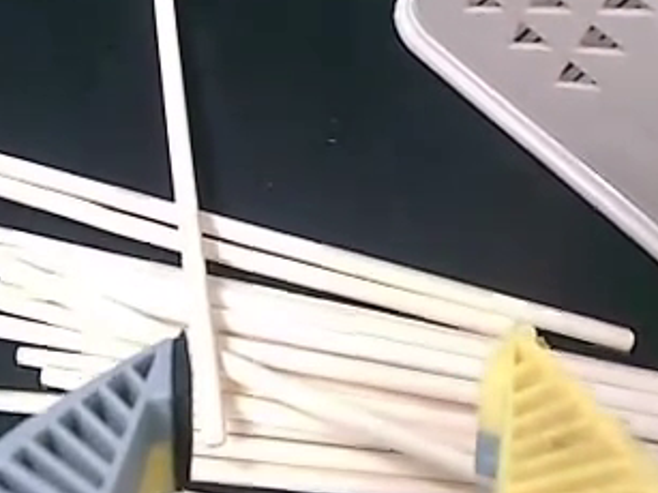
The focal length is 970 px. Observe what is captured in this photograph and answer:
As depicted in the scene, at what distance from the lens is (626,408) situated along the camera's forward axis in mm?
252

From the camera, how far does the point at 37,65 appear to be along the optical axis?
0.271 metres

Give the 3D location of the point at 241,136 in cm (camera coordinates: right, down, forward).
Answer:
(-2.5, -3.1, 27.1)

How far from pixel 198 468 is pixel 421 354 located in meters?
0.062

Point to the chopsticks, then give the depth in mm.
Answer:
(427,412), 244 mm

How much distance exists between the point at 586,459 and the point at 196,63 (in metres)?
0.197

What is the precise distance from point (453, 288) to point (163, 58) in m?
0.103

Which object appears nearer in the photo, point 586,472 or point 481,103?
point 586,472

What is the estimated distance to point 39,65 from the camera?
272mm

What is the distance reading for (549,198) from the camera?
0.904 feet

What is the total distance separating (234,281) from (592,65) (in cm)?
10.2

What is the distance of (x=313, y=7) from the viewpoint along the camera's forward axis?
11.45 inches

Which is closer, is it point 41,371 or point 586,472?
point 586,472

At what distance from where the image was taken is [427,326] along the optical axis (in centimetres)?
25.3

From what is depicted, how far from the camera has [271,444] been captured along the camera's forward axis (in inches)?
9.35

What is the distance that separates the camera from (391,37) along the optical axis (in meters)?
0.290

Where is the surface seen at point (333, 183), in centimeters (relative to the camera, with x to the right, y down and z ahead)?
(0.1, -1.7, 27.0)

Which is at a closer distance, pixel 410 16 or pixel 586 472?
pixel 586 472
